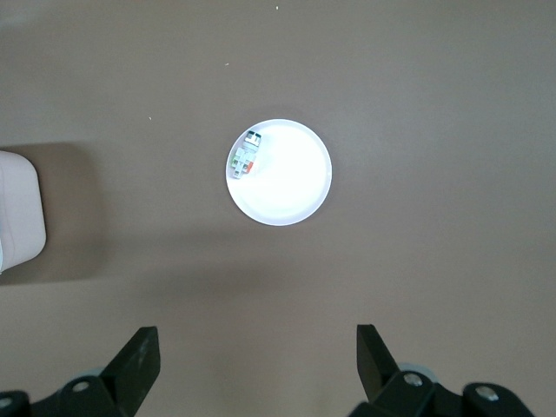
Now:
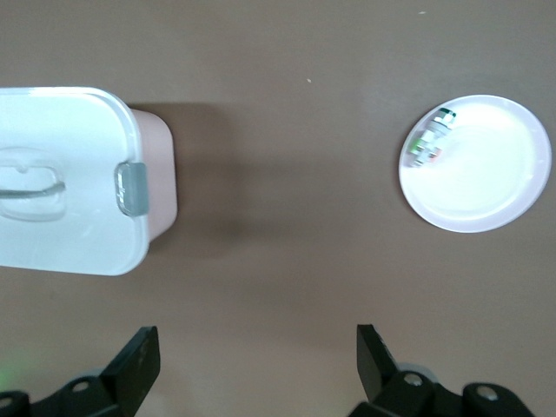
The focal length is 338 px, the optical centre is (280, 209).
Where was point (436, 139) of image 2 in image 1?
[245, 154]
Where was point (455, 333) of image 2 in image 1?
[298, 312]
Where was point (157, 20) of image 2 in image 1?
[17, 77]
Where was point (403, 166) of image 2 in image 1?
[228, 178]
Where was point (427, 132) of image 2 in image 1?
[239, 149]
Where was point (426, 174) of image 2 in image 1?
[249, 183]
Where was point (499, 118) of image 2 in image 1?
[293, 135]
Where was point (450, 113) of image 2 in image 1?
[254, 134]
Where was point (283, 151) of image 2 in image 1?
[136, 177]
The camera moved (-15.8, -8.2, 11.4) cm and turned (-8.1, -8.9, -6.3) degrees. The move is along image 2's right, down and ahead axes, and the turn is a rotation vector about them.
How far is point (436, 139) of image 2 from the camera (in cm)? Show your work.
Match in image 1: (245, 154)
Lens distortion: small
Corrected for the turn = (245, 154) rotated by (8.1, 8.9, 6.3) degrees = (306, 103)
Shift in x = 306 - 436 = -130 px
Pixels from centre = 306 - 280 = 26 px
Depth = (focal length · move right - pixels from centre · move ahead) / shift = (338 · (-15.8) - 26 · 11.4) / (-130) = (-5340.4 - 296.4) / (-130) = -5636.8 / (-130) = 43.4 cm
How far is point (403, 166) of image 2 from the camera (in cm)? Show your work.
Match in image 1: (228, 178)
Lens distortion: small
Corrected for the turn = (228, 178) rotated by (8.1, 8.9, 6.3) degrees = (287, 127)
Shift in x = 287 - 403 = -116 px
Pixels from centre = 287 - 280 = 7 px
Depth = (focal length · move right - pixels from centre · move ahead) / shift = (338 · (-15.8) - 7 · 11.4) / (-116) = (-5340.4 - 79.8) / (-116) = -5420.2 / (-116) = 46.7 cm
